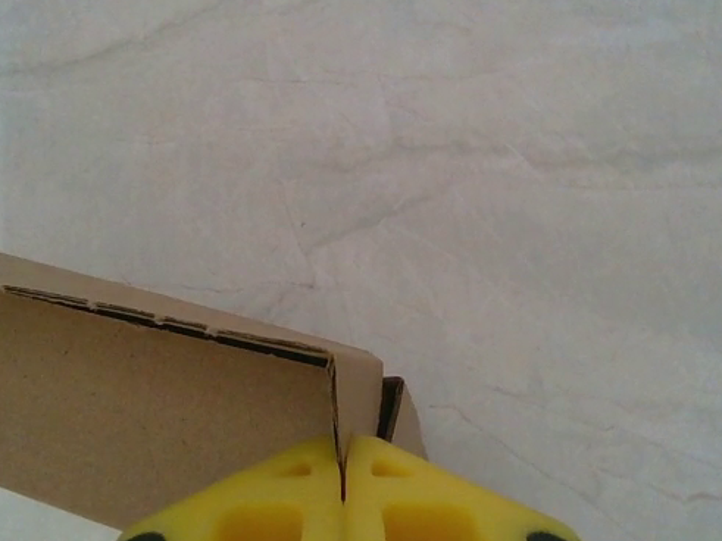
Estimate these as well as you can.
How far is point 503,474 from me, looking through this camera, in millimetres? Roughly 233 mm from the viewpoint.
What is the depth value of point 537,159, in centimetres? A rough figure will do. Approximately 27 cm.
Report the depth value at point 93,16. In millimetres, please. Depth: 349 mm.
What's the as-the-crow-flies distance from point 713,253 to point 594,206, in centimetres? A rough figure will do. They're about 5 cm apart.
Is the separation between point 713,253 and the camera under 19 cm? No.
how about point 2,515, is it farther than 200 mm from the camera Yes.
